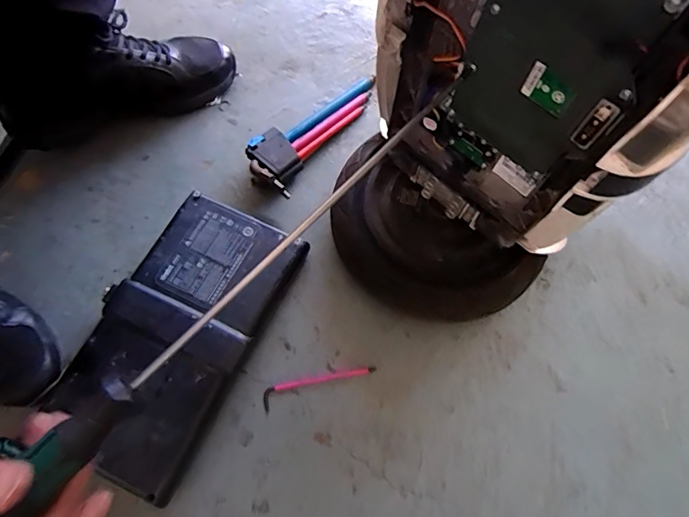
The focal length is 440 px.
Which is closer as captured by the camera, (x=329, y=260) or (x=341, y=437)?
(x=341, y=437)

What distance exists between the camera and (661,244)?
1.786 feet

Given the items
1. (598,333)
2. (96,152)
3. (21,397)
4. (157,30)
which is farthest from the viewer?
(157,30)

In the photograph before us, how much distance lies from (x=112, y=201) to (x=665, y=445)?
0.694m

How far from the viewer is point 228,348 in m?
0.460

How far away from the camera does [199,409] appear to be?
44.9cm

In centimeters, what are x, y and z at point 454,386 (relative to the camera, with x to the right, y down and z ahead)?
(11.9, 13.8, 48.0)

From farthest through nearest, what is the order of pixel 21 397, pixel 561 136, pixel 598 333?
pixel 598 333 > pixel 21 397 > pixel 561 136

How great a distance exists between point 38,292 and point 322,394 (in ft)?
1.168

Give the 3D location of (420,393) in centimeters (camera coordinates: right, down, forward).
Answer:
(8.2, 14.6, 47.9)

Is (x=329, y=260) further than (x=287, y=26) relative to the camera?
No

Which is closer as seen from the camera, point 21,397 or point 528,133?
point 528,133

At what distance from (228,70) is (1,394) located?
46.1cm

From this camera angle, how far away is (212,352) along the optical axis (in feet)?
1.499

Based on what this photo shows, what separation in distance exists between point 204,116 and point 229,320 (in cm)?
30.1

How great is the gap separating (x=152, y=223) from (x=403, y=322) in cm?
33.1

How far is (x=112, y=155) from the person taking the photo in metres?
0.577

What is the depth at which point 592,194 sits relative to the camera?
272mm

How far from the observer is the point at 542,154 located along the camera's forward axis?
0.328 m

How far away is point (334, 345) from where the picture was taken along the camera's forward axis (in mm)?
500

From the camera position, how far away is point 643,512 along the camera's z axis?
0.445 m

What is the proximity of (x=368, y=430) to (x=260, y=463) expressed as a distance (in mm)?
117

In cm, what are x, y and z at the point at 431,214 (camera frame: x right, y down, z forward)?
(9.4, -4.8, 47.8)
